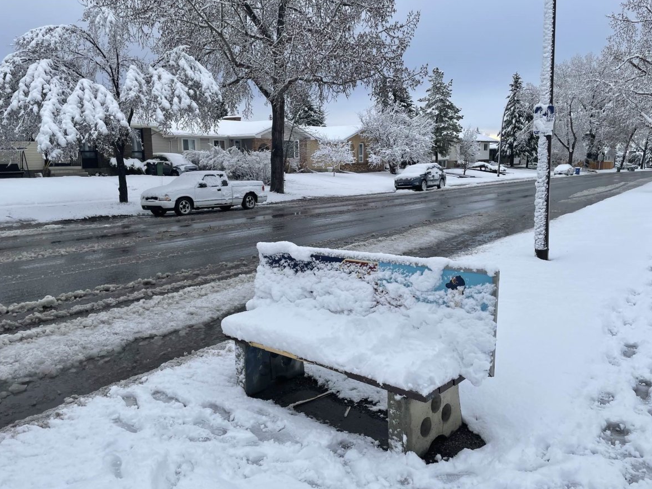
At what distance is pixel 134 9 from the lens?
19650 millimetres

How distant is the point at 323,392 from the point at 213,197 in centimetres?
1616

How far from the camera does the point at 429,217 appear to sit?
55.2ft

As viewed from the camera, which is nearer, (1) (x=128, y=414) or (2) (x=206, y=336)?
(1) (x=128, y=414)

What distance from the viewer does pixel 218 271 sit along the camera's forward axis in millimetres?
8690

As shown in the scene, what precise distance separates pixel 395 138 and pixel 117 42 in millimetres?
33158

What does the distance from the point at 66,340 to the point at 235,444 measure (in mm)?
3003

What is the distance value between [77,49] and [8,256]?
37.3 feet

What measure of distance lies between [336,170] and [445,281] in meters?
46.7

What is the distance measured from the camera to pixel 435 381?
310 cm

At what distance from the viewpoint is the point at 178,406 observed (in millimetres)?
3810

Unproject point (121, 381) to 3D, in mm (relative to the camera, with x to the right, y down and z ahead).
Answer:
(-1747, 1170, 4325)

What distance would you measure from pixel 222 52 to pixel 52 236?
514 inches

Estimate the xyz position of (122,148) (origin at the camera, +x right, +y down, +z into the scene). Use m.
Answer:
(-7.70, -3.63, 19.09)

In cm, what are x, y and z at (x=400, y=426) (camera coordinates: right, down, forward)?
(47, 115, 318)

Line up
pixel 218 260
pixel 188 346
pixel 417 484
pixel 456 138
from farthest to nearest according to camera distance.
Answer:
pixel 456 138, pixel 218 260, pixel 188 346, pixel 417 484

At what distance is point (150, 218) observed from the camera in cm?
1755

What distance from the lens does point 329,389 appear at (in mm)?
4254

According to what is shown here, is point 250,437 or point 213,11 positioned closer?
point 250,437

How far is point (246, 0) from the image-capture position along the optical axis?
21381 millimetres

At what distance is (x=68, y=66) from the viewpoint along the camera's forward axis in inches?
706

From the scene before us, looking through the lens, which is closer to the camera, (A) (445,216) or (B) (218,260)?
(B) (218,260)

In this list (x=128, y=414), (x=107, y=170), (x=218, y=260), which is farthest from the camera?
(x=107, y=170)
